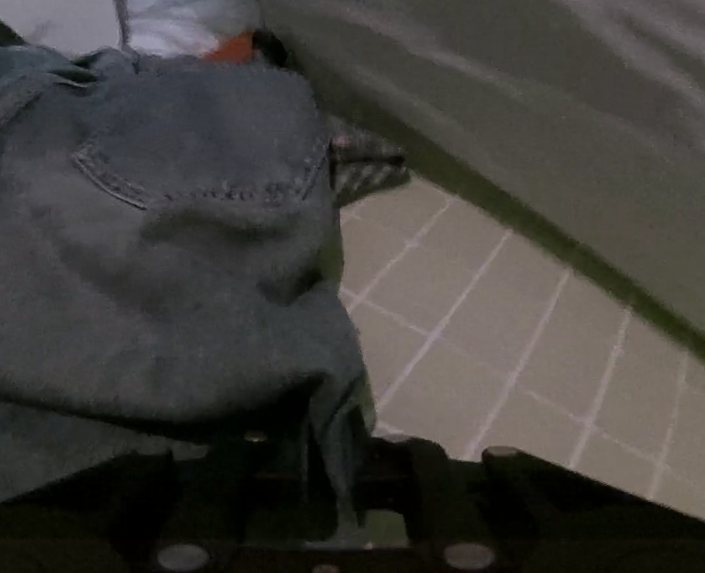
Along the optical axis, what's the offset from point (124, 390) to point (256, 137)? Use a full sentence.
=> Point (256, 137) is more remote from the camera than point (124, 390) by 0.108 m.
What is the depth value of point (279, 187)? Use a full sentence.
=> Along the camera's viewing axis, point (279, 187) is 0.217 m out.
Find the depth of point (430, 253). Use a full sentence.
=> Seen from the camera, point (430, 253) lies at a depth of 0.235 m.
